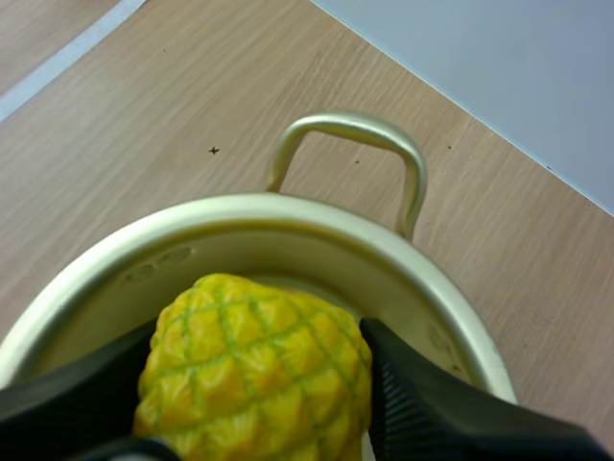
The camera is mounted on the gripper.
The surface at (507, 187) has a depth from the camera of 21.2 cm.
Comparing the surface at (531, 47) with the surface at (101, 400), the object at greater depth is the surface at (531, 47).
The depth of the surface at (112, 433) is 8.7 cm.
The vector from the surface at (101, 400) to the surface at (286, 210) has a length of 7.3 cm.
